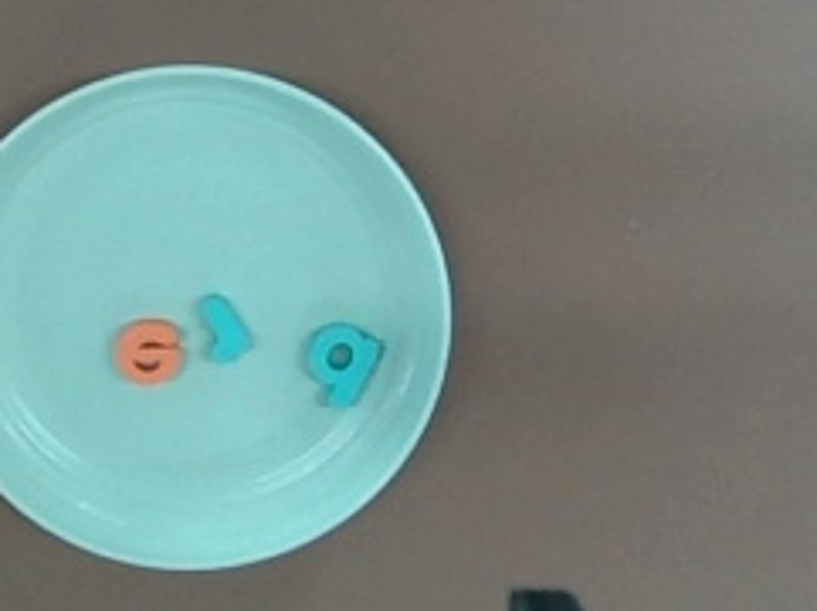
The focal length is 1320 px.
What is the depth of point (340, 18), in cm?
50.4
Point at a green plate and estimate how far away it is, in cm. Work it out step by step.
Location: (218, 205)
Edge pixels: (78, 540), (301, 94)
Apparent span = √((301 - 78)² + (540 - 94)²) = 499 px
True span ≈ 19.7 cm
Depth = focal length · true span / apparent span = 1320 · 19.7 / 499 = 52.1 cm
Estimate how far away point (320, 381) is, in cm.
51.7
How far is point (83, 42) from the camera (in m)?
0.506
